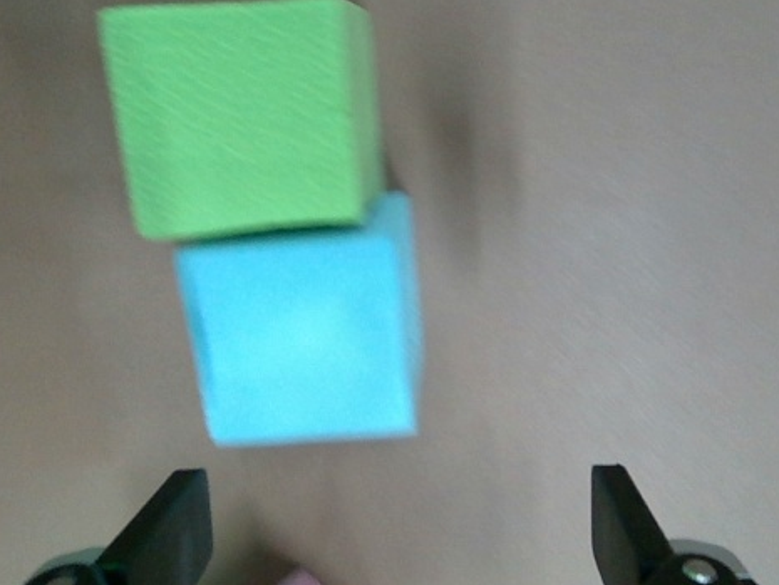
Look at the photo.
Cutting away the image from the top down, is the green block near [245, 103] gone before the blue block near [304, 322]?
=> yes
Does the green block near [245, 103] lie within pixel columns 0 to width / 2?
=> yes
Stitching this image onto the right end of a panorama, would the green block near [245, 103] sit nearer the stitch line than the far edge?
=> yes
